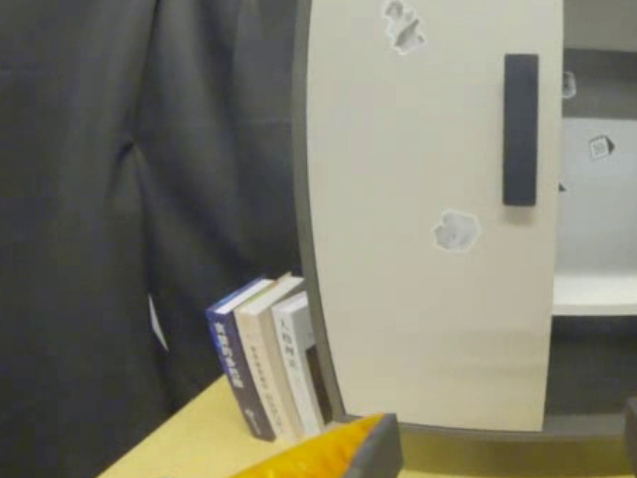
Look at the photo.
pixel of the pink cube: no pink cube visible
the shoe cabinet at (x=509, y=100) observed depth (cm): 34.2
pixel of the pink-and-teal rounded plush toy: no pink-and-teal rounded plush toy in this image
